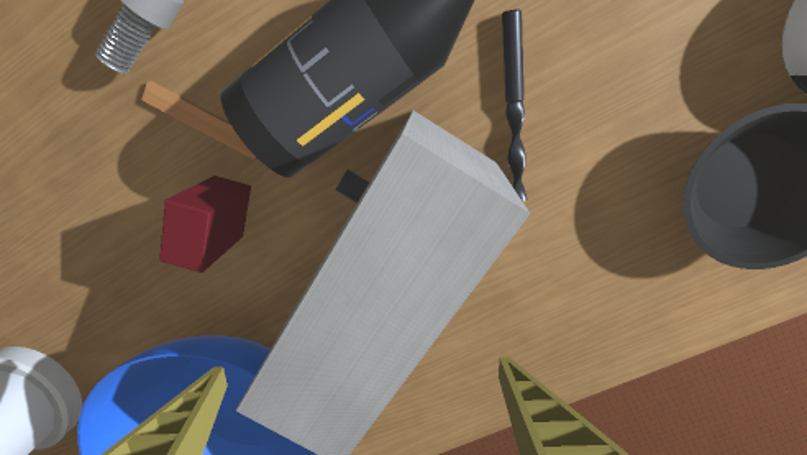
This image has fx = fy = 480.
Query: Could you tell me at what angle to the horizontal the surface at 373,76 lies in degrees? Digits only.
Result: 28
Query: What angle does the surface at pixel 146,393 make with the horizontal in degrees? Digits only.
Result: 58
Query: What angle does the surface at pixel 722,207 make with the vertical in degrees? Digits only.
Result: 90
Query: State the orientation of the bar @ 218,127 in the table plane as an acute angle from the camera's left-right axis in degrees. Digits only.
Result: 28
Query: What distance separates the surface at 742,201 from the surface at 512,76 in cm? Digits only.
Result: 16.2
